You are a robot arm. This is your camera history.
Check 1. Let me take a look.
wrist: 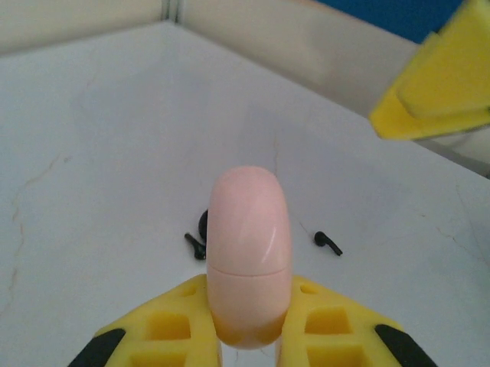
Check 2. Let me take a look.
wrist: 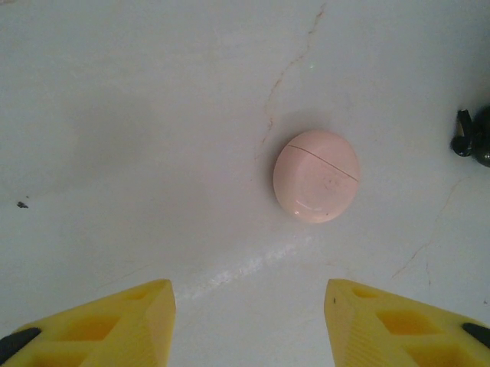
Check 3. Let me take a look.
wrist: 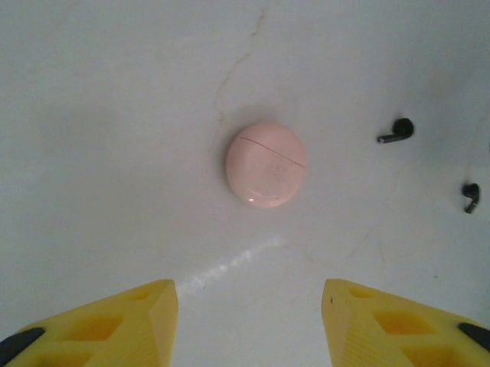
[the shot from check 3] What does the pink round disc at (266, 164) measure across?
Looks like 1.9 in.
